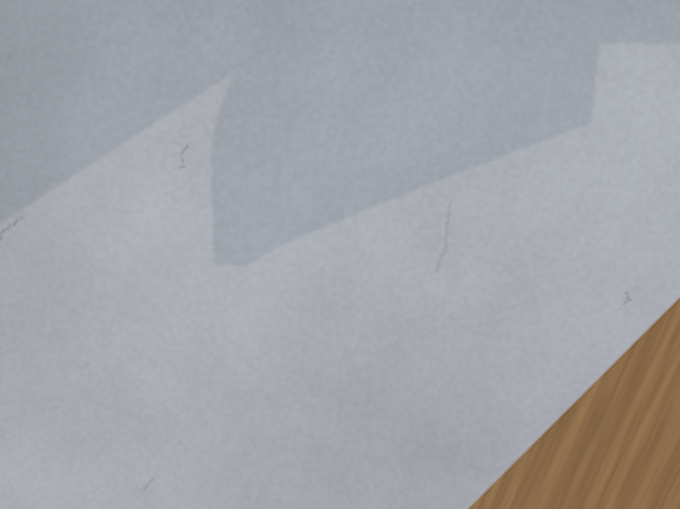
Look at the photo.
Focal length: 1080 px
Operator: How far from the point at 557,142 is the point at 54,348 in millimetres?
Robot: ~76 mm.
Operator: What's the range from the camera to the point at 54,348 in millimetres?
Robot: ~153 mm.
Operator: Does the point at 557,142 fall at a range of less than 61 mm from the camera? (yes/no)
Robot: No.
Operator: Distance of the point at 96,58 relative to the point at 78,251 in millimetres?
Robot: ~27 mm.
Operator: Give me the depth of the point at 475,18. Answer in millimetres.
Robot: ~145 mm.
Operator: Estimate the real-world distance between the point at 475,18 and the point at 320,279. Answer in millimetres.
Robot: ~40 mm.
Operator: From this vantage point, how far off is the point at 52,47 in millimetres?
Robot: ~141 mm.
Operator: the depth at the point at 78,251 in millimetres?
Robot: ~149 mm.
